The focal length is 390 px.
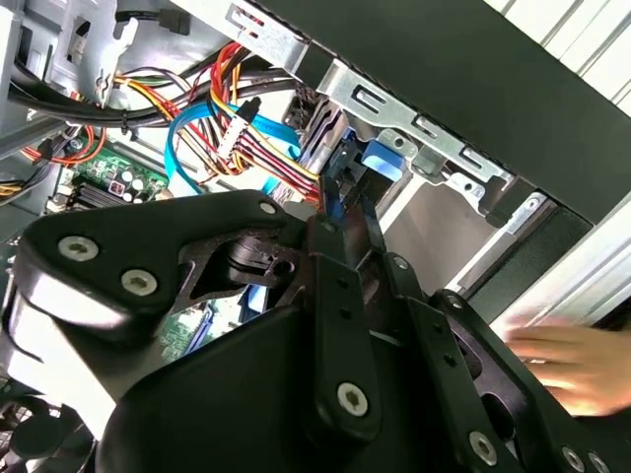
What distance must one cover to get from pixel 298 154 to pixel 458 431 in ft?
0.59

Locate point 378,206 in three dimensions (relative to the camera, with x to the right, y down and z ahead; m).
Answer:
(0.029, -0.013, 0.174)

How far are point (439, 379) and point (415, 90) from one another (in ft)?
0.31

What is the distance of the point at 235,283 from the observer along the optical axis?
10.8cm

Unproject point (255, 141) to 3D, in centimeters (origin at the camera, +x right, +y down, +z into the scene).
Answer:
(-2.2, -3.6, 15.0)

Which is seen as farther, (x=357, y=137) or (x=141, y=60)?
(x=141, y=60)

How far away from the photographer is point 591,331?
14.90 inches

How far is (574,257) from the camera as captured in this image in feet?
1.20

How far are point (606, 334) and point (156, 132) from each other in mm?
452

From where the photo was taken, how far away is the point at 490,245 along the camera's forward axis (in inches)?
6.53

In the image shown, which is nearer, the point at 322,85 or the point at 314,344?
the point at 314,344

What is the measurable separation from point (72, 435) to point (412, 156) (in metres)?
0.37

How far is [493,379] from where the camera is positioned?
102 millimetres

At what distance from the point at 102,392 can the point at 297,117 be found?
0.23m

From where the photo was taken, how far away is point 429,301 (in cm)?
12.2

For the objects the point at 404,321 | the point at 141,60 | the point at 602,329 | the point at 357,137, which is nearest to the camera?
the point at 404,321

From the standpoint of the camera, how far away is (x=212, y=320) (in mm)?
382

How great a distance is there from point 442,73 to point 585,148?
6.1cm

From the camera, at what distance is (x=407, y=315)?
0.10 metres

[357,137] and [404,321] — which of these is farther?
[357,137]

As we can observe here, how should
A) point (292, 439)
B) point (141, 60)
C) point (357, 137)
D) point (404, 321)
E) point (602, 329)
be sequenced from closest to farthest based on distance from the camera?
point (292, 439) < point (404, 321) < point (357, 137) < point (141, 60) < point (602, 329)

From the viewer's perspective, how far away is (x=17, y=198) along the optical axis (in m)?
0.32

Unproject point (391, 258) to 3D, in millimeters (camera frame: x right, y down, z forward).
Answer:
(26, 8, 127)
